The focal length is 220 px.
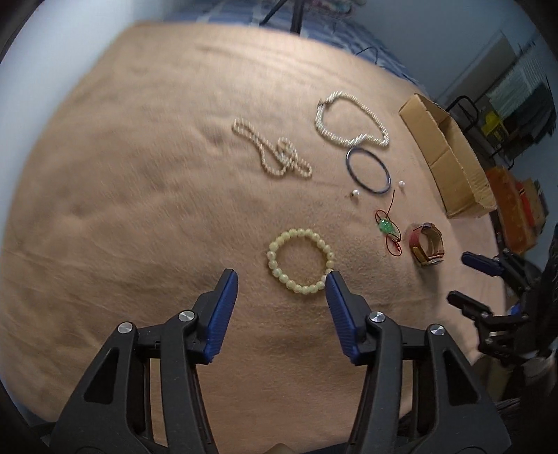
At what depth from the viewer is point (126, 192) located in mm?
161

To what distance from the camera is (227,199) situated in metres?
0.188

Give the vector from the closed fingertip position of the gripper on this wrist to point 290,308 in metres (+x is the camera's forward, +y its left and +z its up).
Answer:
(0.038, -0.009, -0.038)

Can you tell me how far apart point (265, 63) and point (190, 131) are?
210mm

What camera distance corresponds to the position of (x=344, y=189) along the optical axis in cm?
23.0

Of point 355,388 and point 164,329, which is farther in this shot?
point 355,388

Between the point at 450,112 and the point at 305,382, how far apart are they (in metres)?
2.593

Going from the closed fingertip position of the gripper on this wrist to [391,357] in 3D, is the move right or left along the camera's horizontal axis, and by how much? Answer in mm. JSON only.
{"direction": "right", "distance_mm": 36}

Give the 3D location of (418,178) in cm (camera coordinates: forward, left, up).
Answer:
(28.8, -22.2, 6.7)

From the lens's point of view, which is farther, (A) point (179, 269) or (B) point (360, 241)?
(B) point (360, 241)

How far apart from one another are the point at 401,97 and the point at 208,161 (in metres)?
0.507

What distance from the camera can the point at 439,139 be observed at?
10.84 inches

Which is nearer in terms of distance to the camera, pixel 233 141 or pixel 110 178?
pixel 110 178

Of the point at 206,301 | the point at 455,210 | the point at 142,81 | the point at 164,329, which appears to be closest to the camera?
the point at 164,329

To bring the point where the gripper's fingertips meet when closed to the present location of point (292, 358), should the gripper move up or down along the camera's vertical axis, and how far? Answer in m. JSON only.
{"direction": "down", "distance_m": 0.080}

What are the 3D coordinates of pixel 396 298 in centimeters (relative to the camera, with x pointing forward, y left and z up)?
(19.9, -12.7, -8.5)

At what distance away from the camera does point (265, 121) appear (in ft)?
0.779

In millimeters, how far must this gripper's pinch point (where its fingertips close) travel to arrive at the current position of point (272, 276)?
46

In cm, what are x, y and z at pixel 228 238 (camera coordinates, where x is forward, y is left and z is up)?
(17.6, 4.3, -1.5)

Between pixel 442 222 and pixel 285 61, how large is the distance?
1.275 feet

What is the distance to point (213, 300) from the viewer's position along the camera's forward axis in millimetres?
85

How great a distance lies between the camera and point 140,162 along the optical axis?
0.574 ft

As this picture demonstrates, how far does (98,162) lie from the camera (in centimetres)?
16.0

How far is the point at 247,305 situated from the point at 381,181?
218 millimetres

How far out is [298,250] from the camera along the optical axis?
7.47 inches

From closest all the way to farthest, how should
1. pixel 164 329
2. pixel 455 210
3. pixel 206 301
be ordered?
pixel 164 329 < pixel 206 301 < pixel 455 210
